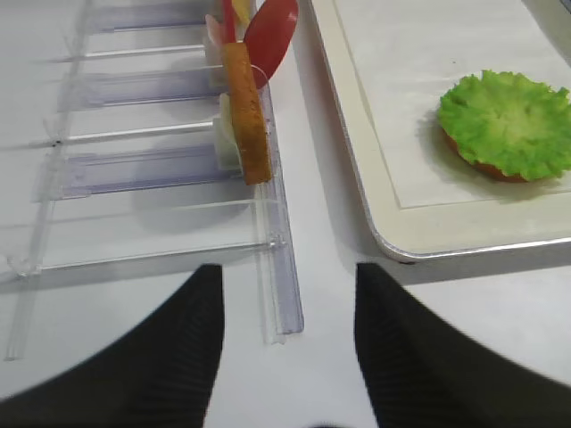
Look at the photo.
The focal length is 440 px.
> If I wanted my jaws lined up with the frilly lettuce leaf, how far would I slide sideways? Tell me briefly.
Looks like 180 mm to the right.
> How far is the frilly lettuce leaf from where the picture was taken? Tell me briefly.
I'd say 354 mm.
